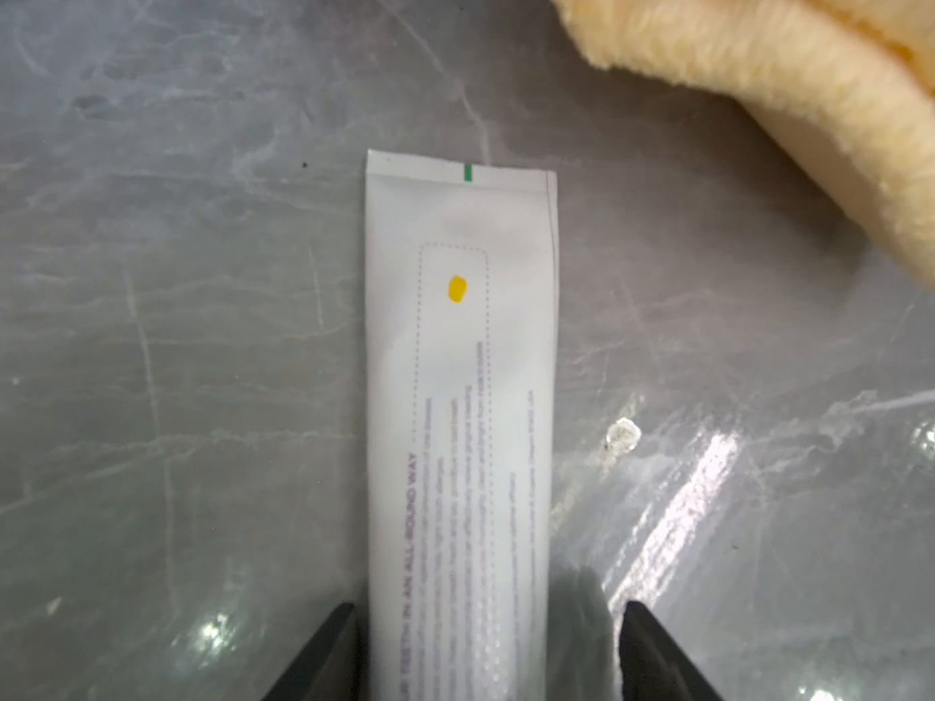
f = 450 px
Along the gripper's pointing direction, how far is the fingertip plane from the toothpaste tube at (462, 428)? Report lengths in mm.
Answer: 24
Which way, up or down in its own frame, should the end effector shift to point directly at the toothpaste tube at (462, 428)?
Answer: up
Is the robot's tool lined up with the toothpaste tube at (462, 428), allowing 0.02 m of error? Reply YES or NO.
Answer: NO
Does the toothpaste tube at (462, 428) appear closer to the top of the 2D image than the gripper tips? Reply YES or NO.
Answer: YES
